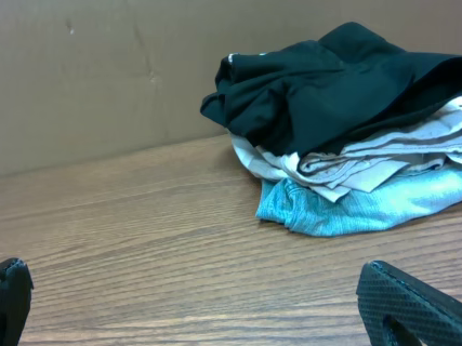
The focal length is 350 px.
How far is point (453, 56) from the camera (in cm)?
31.0
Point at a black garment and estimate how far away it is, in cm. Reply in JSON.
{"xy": [308, 96], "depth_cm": 33.2}
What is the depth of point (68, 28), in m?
0.553
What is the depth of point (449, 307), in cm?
6.5
